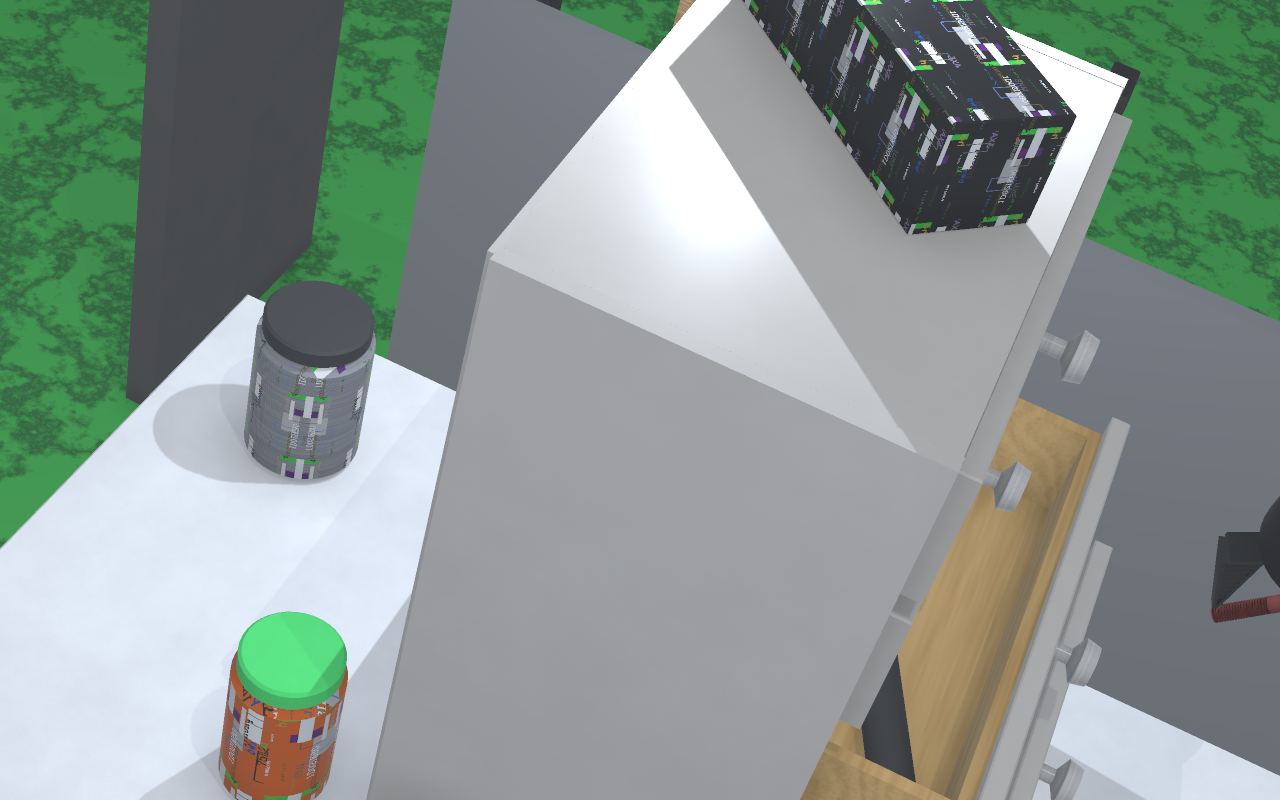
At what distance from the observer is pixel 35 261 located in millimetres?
2735

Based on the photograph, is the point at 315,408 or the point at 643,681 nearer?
the point at 643,681

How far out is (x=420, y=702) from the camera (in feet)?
3.438

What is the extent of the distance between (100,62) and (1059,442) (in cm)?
225.8

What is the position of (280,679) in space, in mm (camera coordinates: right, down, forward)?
(-205, 160, 1117)

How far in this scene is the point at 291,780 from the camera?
116.6 cm

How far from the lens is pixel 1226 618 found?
4.237 ft

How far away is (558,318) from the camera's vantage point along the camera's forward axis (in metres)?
0.848

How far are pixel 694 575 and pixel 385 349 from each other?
6.239ft

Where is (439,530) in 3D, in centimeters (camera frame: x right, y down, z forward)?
(-9.8, 6.4, 96.0)

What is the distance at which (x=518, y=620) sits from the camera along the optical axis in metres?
0.977

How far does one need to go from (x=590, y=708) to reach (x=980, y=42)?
38.3 centimetres

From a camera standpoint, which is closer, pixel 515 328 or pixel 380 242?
pixel 515 328

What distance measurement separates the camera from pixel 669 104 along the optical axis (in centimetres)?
95.7

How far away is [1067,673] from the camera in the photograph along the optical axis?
3.574ft

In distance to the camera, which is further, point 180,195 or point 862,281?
point 180,195

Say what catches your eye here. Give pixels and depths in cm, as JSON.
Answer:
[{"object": "jar", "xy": [283, 708], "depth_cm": 111.9}]

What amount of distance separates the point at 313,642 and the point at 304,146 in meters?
1.642
